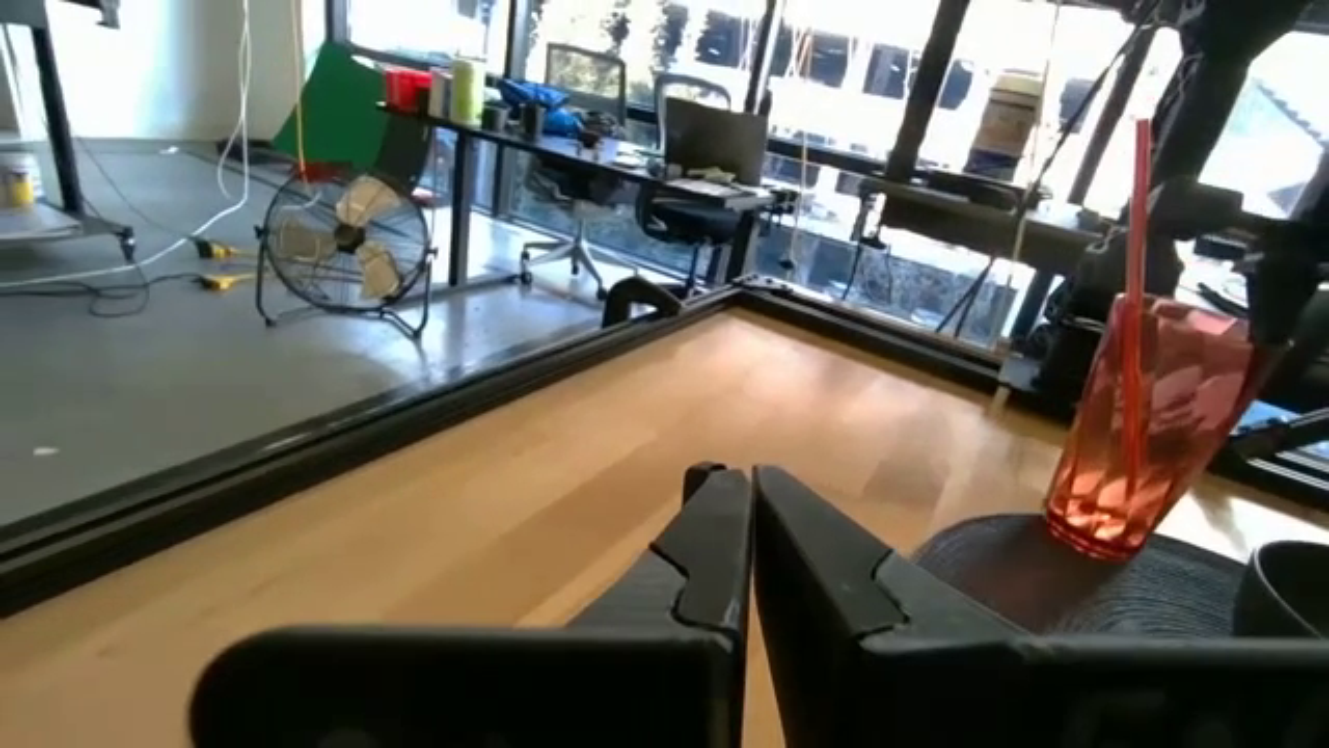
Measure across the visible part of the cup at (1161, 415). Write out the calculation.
Actual span: about 17.0 cm
Opposite edges: (1110, 560), (1199, 309)
Span in the image = sqrt((1199 - 1110)^2 + (560 - 309)^2) = 266 px
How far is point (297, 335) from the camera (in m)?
2.065
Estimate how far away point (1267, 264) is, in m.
0.369
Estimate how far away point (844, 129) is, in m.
2.771
